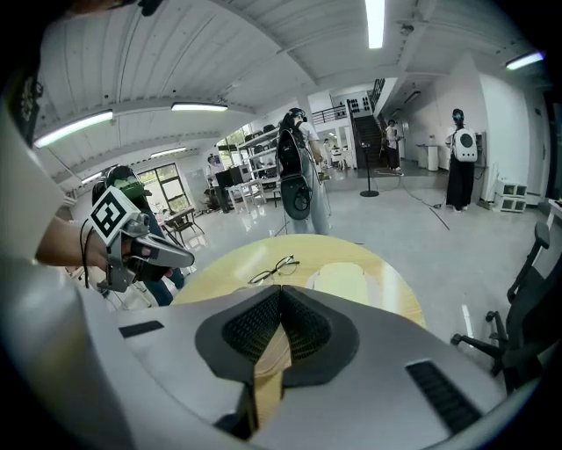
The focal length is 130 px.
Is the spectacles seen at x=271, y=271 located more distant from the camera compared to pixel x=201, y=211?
no

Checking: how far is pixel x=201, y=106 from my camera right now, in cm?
182.9 cm

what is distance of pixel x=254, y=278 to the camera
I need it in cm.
34.7 cm

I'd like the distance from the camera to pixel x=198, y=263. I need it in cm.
191.1 cm

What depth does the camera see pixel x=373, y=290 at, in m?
0.214 m

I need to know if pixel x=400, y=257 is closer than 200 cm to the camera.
yes

